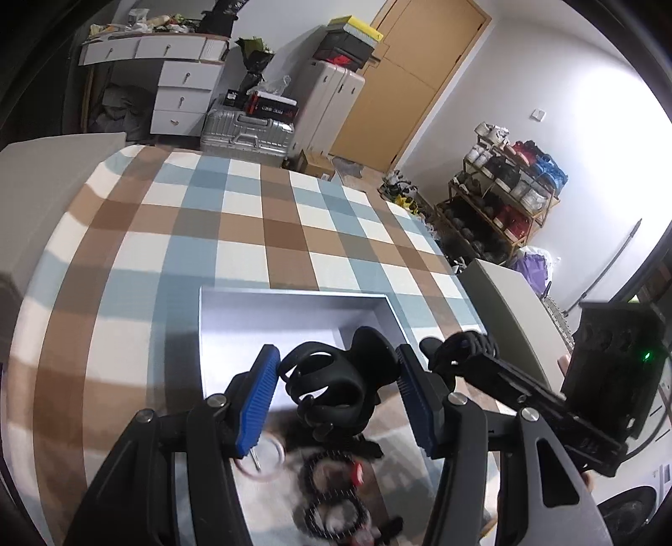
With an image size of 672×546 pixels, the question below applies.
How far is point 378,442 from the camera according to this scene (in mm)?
217

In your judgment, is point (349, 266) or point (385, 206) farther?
point (385, 206)

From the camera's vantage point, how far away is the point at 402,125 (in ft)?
6.447

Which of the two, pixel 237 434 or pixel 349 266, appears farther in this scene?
pixel 349 266

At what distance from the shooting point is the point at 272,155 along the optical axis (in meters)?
1.209

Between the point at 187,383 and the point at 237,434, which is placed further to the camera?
the point at 187,383

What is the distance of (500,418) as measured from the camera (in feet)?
0.210

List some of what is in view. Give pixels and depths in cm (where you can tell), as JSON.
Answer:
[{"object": "black beaded bracelet", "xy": [332, 508]}, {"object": "door", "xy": [412, 80], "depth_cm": 159.5}, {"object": "open grey box", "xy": [273, 311], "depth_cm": 22.3}, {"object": "grey cabinet", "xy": [508, 311], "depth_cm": 44.6}, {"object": "shoe rack", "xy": [504, 210], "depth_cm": 122.6}, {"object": "round white badge", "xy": [263, 458], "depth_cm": 16.5}]

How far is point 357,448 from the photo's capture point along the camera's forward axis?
7.76 inches

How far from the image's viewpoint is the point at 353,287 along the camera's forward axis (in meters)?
0.351

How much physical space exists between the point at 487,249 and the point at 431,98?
1525mm

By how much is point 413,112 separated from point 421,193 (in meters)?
0.777

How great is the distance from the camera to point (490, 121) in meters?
1.443

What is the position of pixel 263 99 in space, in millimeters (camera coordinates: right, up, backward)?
(-356, 901, -969)

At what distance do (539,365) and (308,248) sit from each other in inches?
18.91

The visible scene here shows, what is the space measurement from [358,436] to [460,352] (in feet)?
0.441

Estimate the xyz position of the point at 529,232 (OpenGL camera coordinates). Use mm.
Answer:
(1127, 318, -1179)

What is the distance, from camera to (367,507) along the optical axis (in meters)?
0.166
